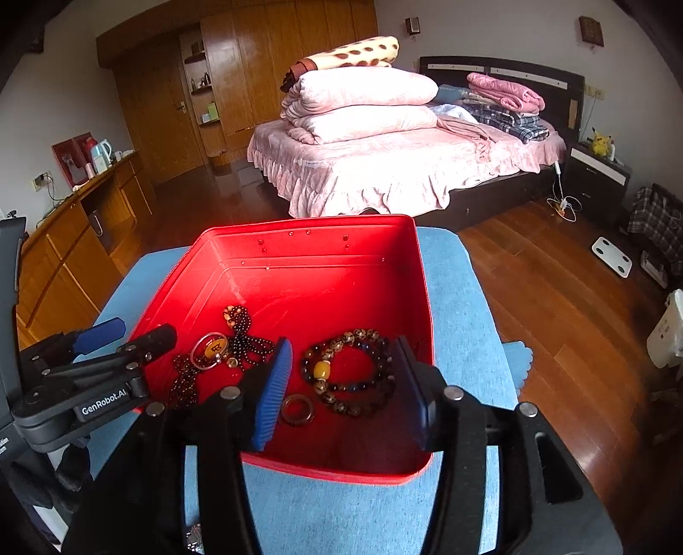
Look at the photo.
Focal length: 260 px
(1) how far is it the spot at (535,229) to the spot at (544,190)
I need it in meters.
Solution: Roughly 0.48 m.
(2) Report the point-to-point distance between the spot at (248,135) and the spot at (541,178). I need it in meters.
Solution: Roughly 3.02 m.
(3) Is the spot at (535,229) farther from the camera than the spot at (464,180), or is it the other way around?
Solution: The spot at (535,229).
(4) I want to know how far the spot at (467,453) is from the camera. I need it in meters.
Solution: Roughly 0.05 m.
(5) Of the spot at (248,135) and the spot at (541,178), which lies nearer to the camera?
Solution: The spot at (541,178).
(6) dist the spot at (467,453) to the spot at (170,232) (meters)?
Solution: Roughly 2.16 m.
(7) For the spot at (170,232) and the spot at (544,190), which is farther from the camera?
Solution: The spot at (170,232).
